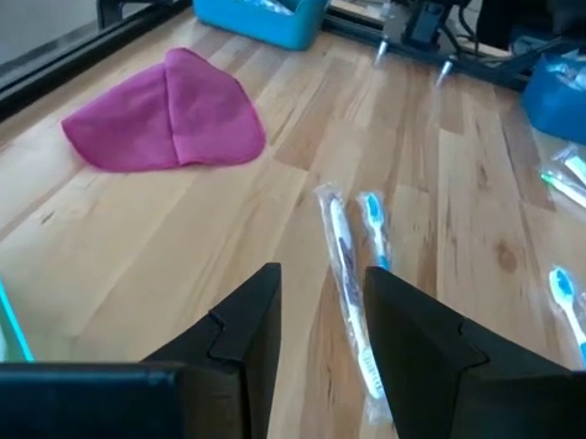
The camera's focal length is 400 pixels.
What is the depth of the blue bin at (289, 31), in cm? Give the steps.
Physical size: about 17.0 cm
Edge pixels: (205, 22), (321, 22)
Size in pixels = 321 - 205 = 116 px
Depth = focal length * physical size / size in pixels = 400 * 17.0 / 116 = 58.6 cm
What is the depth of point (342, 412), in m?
0.238
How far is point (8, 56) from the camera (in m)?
2.015
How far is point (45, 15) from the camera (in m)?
2.402
